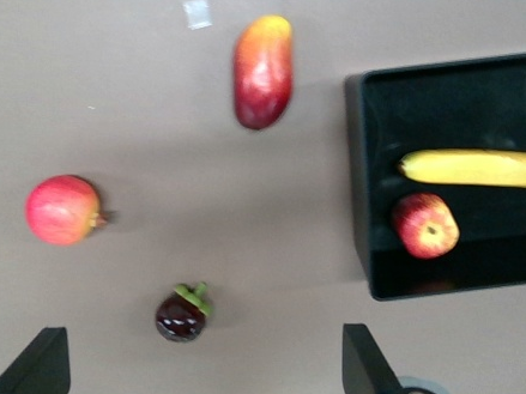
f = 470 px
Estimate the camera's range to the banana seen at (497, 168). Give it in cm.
51.5cm
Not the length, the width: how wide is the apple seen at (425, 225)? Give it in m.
0.063m
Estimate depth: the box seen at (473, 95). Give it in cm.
53.8cm
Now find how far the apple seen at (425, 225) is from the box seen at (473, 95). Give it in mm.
166mm
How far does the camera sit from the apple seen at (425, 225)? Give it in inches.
20.0in
